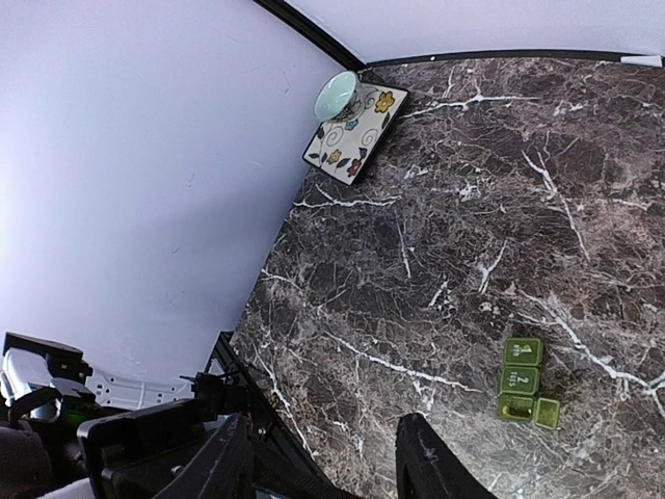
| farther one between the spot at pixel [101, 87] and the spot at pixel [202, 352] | spot at pixel [202, 352] |
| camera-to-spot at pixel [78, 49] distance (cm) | 47.9 |
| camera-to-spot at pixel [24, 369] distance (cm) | 28.1 |
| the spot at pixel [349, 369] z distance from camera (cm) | 50.6 |
